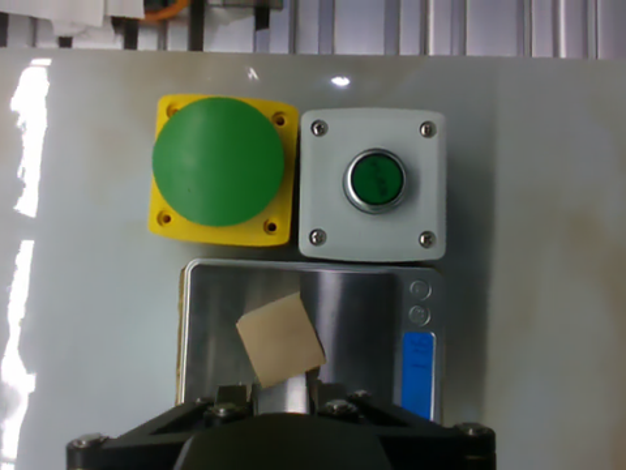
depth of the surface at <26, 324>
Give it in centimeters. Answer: 33.7cm
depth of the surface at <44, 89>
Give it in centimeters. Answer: 34.4cm
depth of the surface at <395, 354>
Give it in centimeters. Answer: 28.1cm
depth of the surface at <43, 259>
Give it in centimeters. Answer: 33.9cm
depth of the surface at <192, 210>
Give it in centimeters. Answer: 25.9cm
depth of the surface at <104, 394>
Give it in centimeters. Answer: 33.7cm
